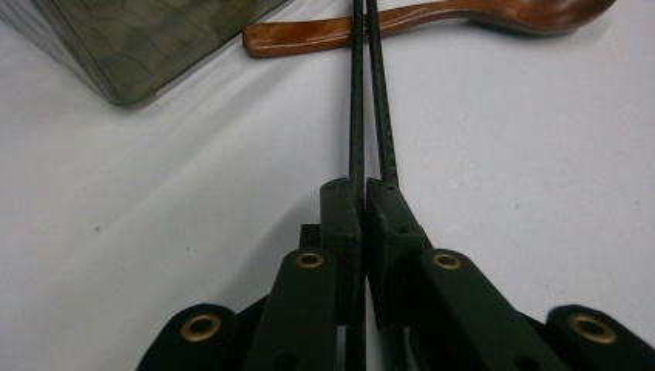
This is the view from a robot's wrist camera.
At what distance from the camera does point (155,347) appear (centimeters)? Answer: 5.2 centimeters
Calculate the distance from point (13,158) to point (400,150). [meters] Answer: 0.148 meters
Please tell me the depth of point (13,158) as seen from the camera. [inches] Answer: 4.9 inches
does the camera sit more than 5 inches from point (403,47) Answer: Yes
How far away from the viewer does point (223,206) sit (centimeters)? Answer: 12.2 centimeters
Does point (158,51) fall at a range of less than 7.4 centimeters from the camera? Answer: No
